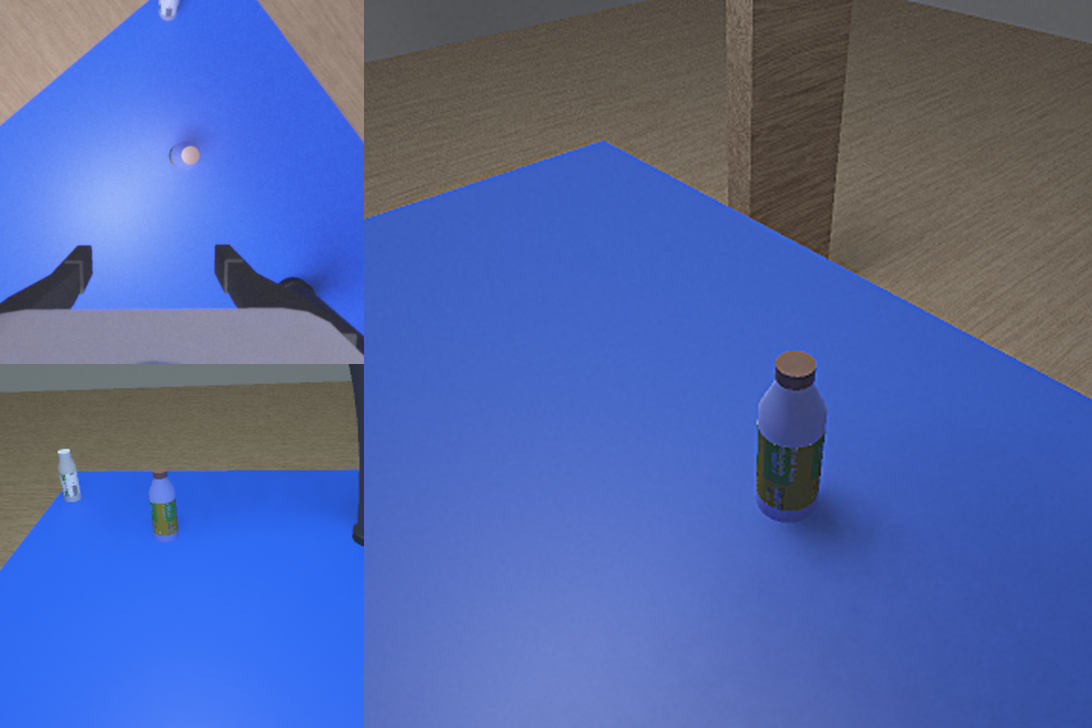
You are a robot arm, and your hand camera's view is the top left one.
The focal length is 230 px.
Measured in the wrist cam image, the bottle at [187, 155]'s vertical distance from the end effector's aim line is 54 millimeters up.
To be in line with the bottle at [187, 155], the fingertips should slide 56 millimeters to the right.
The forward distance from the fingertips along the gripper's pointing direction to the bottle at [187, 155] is 247 millimeters.
